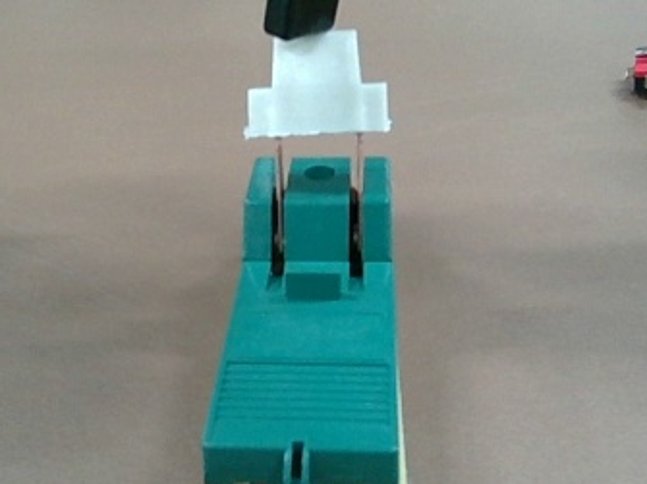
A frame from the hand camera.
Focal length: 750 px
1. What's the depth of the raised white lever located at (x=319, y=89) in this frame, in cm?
It's roughly 21.5 cm from the lens.
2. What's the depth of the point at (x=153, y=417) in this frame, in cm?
It's roughly 20.5 cm from the lens.
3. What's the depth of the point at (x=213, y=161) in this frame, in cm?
It's roughly 33.5 cm from the lens.
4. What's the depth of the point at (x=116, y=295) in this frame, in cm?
It's roughly 25.4 cm from the lens.
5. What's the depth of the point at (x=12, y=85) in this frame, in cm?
It's roughly 41.6 cm from the lens.
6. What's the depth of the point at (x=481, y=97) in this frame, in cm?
It's roughly 38.6 cm from the lens.
